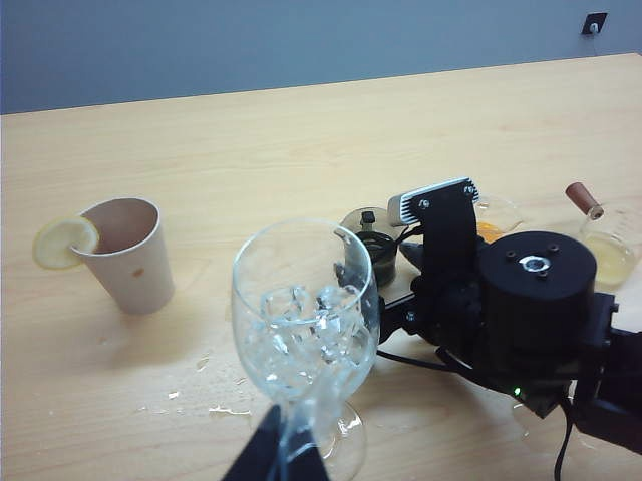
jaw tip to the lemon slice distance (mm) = 343
